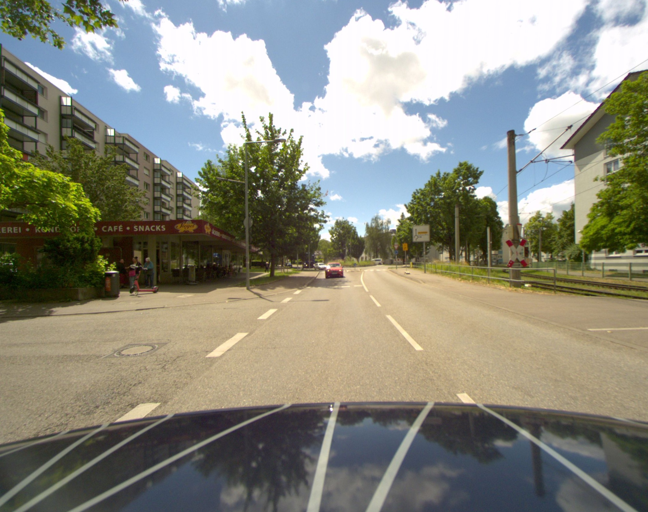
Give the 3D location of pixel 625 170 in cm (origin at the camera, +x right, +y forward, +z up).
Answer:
(1751, 1532, 491)

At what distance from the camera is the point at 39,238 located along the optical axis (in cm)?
1493

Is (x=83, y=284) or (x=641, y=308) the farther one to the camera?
(x=83, y=284)

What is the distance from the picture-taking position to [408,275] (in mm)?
22818

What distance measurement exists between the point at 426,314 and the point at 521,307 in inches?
124

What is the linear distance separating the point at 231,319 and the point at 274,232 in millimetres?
16844

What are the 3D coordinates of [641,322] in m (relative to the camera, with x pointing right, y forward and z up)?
(7.36, 6.00, -1.53)

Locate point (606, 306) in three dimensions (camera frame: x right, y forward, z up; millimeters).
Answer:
(8549, 7909, -1533)

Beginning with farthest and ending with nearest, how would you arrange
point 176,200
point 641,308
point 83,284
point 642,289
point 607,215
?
1. point 176,200
2. point 607,215
3. point 642,289
4. point 83,284
5. point 641,308

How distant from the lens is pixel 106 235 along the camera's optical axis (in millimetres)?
15222

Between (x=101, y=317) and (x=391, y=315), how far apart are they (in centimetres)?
911

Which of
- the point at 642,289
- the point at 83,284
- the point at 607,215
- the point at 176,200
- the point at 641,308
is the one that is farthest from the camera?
the point at 176,200

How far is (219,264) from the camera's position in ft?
99.7

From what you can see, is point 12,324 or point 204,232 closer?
point 12,324

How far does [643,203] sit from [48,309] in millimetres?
29158

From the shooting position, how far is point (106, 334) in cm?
696

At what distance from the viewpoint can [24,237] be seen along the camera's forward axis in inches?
587

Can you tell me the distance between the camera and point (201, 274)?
1998 cm

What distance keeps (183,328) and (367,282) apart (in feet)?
45.5

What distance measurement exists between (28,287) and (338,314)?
11677 mm

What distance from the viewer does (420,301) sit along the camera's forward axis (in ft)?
34.4

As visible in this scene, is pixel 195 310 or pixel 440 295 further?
pixel 440 295

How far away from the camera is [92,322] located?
27.3 feet
